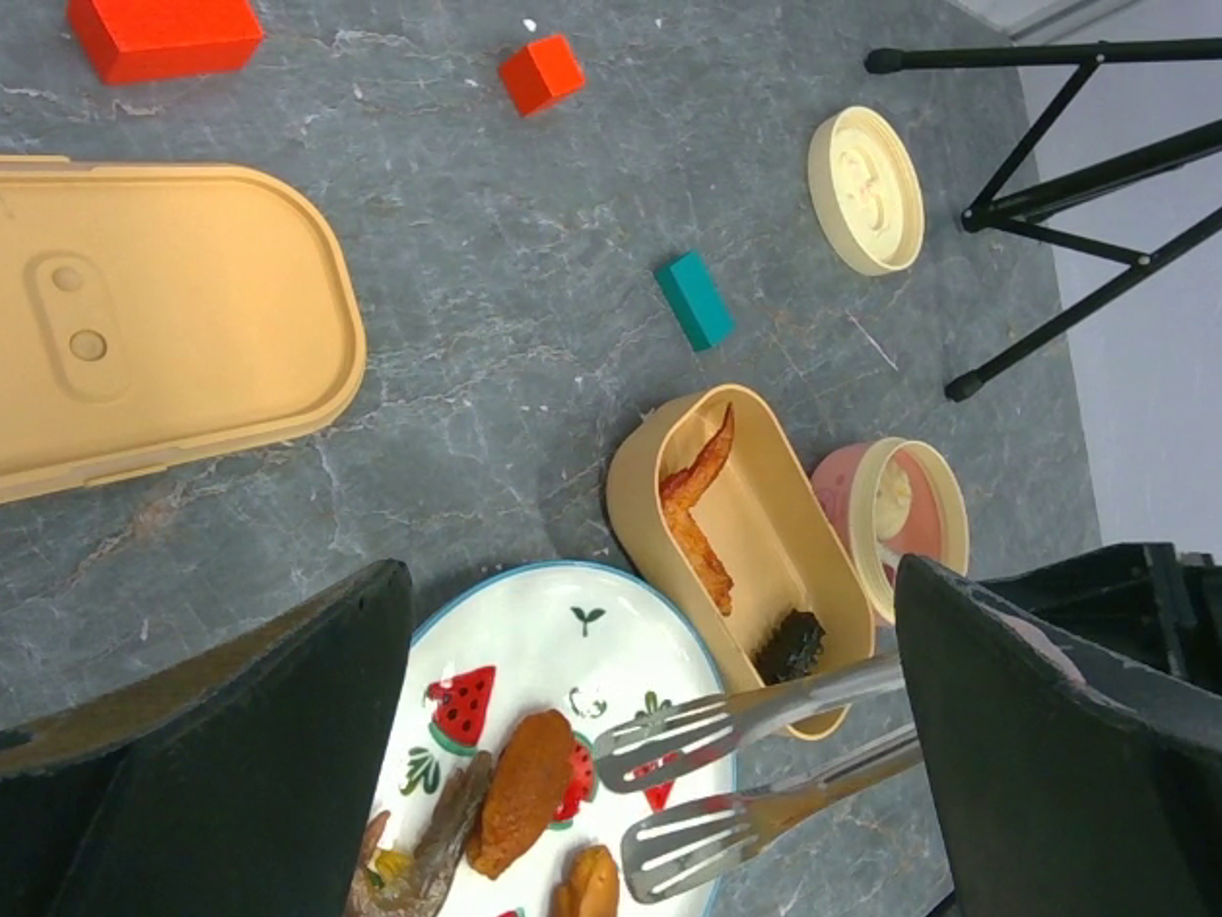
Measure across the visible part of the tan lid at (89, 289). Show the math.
Physical size ≈ 10.2 cm
Edge pixels: (85, 166), (96, 483)
Apparent size = √((96 - 85)² + (483 - 166)²) = 317 px
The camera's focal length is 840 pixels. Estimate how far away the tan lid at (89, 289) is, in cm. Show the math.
Depth = focal length · physical size / apparent size = 840 · 10.2 / 317 = 27.0 cm
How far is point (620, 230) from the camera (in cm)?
44.1
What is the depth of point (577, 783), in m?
0.369
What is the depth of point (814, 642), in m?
0.472
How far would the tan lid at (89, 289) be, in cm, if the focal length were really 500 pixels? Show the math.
Depth = focal length · physical size / apparent size = 500 · 10.2 / 317 = 16.1 cm
